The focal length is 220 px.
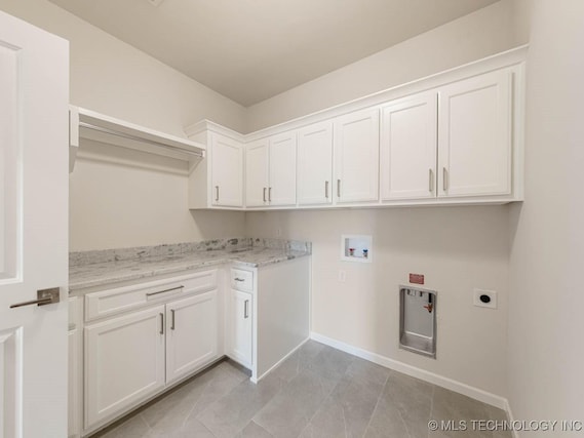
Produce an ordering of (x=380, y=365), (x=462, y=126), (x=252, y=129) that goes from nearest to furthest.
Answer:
1. (x=462, y=126)
2. (x=380, y=365)
3. (x=252, y=129)

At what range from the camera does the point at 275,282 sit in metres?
2.03

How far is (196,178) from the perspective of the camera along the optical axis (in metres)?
2.30

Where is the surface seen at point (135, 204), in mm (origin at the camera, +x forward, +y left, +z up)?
(1980, 1403, 128)

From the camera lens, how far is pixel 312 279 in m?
2.48

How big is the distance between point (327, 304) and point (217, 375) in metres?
1.21

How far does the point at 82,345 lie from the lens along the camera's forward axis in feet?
4.12

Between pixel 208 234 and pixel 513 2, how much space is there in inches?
124

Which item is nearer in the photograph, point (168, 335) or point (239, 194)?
point (168, 335)

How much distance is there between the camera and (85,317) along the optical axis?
1263mm

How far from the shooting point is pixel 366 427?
1449 mm

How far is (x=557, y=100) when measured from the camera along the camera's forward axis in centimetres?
91

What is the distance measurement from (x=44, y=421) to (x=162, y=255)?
131 centimetres

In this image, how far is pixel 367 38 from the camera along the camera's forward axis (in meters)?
1.92

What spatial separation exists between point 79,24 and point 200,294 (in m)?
2.29

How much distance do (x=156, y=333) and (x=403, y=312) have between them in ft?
6.51

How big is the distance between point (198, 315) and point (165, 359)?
13.7 inches

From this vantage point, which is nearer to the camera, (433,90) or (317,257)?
(433,90)

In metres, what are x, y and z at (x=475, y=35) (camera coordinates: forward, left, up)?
(1.69, -1.35, 1.35)

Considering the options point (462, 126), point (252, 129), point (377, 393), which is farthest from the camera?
point (252, 129)

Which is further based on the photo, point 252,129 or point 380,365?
point 252,129

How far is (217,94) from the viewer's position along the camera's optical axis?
2.69 metres

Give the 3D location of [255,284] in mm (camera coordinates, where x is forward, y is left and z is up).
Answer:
(1840, 308, -542)
